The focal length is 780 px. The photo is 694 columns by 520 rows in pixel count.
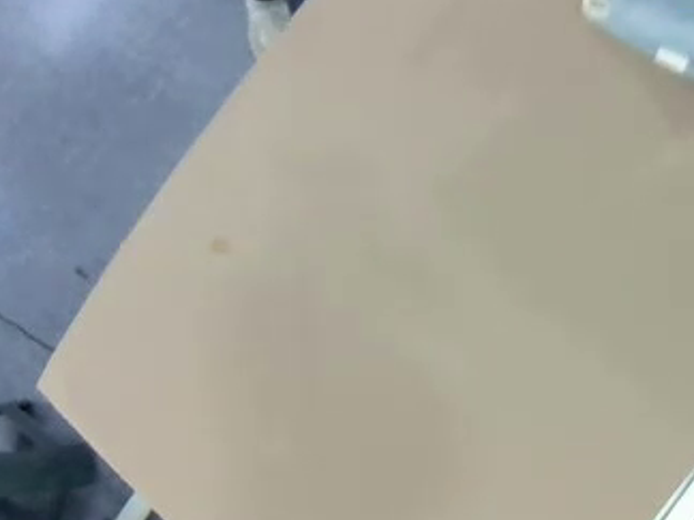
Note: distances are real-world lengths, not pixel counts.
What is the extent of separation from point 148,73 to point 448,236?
148.5cm

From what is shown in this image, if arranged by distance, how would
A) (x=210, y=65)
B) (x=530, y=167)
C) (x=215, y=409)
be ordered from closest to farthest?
(x=530, y=167) → (x=215, y=409) → (x=210, y=65)

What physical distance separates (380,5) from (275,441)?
18.14 inches

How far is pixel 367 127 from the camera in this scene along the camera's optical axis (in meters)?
0.773

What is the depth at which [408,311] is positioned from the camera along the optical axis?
0.723m

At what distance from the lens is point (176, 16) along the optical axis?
1.997m

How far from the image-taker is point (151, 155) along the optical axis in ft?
6.337

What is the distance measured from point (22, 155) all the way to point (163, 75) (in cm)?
48.7

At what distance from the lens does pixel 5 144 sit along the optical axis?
211.2cm

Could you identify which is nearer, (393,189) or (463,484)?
(463,484)

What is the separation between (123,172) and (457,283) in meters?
1.434

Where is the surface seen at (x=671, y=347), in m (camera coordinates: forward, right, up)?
(0.640, 0.285, -0.074)

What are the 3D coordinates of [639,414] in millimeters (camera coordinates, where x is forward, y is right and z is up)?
(638, 255, -133)

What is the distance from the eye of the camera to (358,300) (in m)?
0.740

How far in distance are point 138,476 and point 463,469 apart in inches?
13.59

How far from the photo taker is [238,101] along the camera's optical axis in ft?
2.716

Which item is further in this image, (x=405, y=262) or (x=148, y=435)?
(x=148, y=435)

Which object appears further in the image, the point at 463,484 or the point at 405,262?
the point at 405,262

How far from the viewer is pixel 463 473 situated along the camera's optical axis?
677 millimetres

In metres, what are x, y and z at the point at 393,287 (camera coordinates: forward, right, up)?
(0.732, 0.043, -0.026)

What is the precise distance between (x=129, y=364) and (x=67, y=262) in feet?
4.126

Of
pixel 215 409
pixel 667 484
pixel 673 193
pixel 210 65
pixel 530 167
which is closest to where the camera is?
pixel 667 484

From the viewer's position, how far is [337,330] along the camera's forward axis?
74.1 cm
